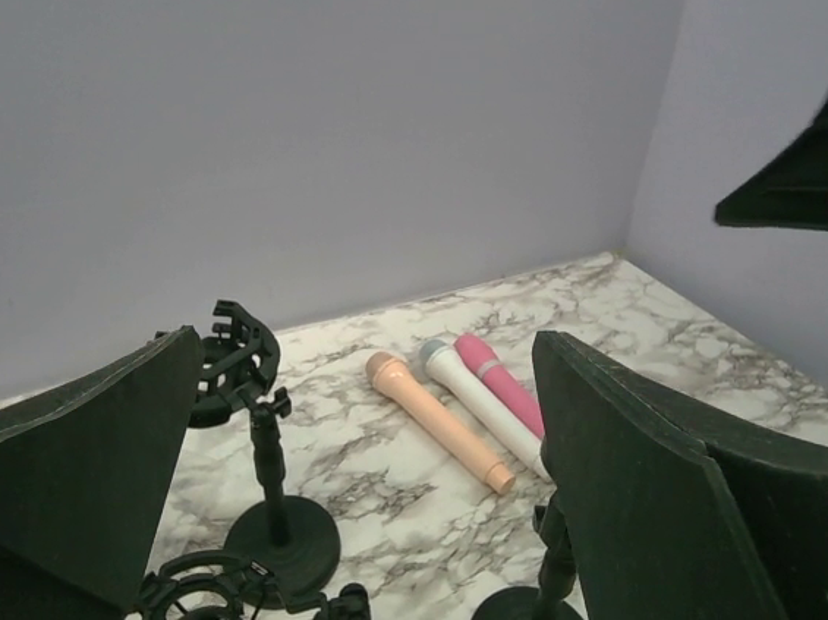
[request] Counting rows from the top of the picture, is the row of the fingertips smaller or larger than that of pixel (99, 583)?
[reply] smaller
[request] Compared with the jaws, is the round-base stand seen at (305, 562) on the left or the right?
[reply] left
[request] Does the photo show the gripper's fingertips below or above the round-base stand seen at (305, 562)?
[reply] above
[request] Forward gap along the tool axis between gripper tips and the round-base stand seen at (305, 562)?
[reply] 0.051 metres
